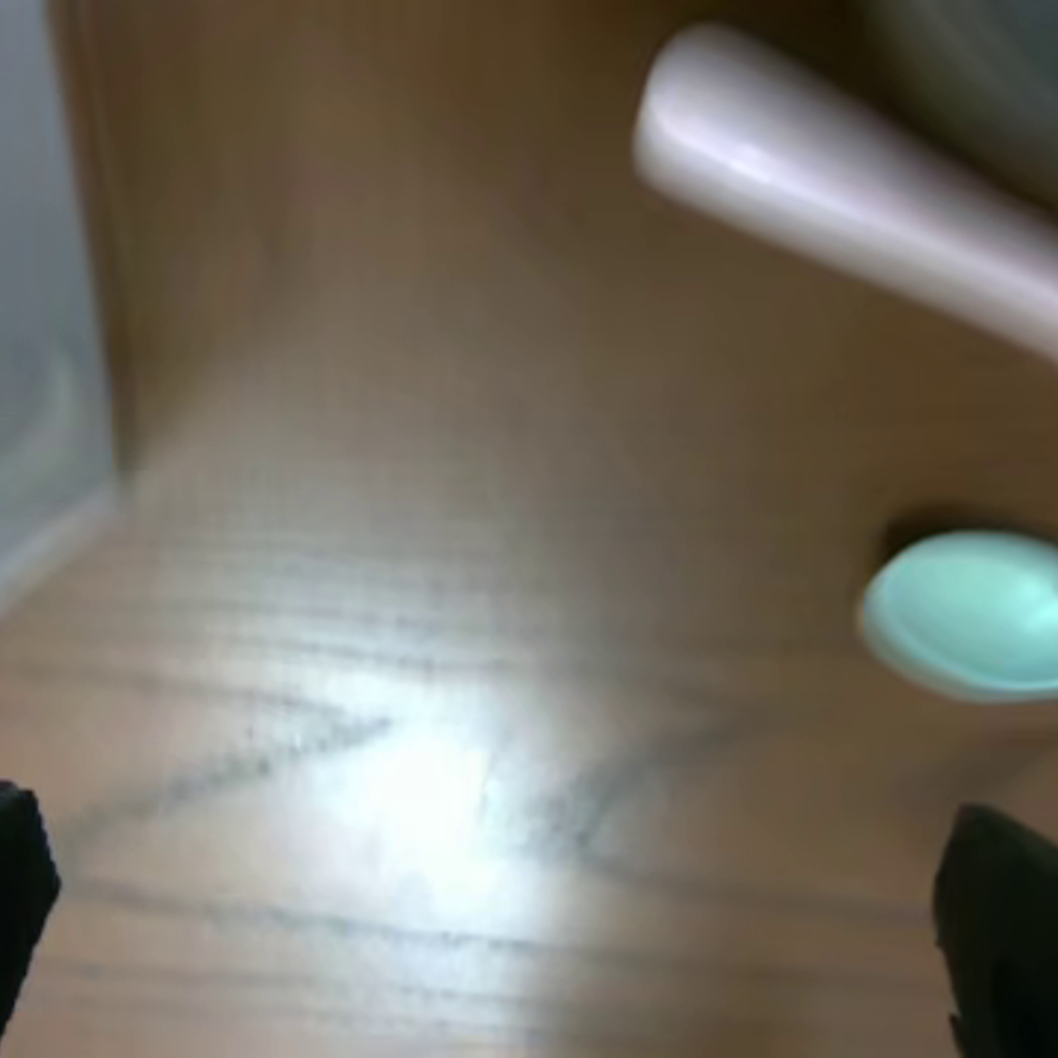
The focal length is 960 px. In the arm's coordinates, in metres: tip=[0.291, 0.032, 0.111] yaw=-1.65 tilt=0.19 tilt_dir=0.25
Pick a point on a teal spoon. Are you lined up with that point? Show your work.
Teal spoon: pixel (994, 618)
Spot straight below the gripper: (516, 538)
Offset right in the picture ≈ 0.104 m
Offset up in the picture ≈ -0.013 m
Picture right, in the arm's axes = (cos(yaw), sin(yaw)) = (cos(-1.65), sin(-1.65)) = (-0.079, -0.997)
Picture up, in the arm's axes = (-sin(yaw), cos(yaw)) = (0.997, -0.079)
Move = offset right * picture right + offset up * picture up = 0.104 * (-0.079, -0.997) + (-0.013) * (0.997, -0.079) = (-0.021, -0.103) m
Target = tip + move = (0.291, 0.032) + (-0.021, -0.103) = (0.270, -0.071) m
Length of the move = sqrt((-0.021)^2 + (-0.103)^2) = 0.105 m
Lined up (within 0.02 m)? 0.105 >= 0.02, so no
